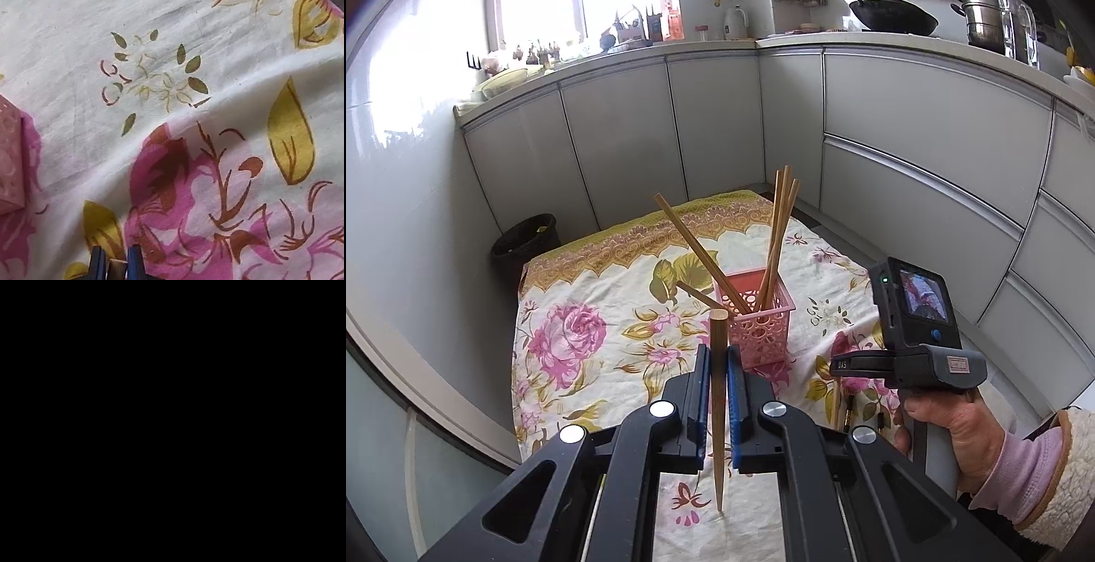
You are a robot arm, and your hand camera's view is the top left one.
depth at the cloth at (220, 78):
6 in
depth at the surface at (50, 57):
8 in
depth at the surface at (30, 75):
8 in
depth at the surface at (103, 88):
7 in
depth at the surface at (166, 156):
6 in
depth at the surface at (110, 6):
8 in
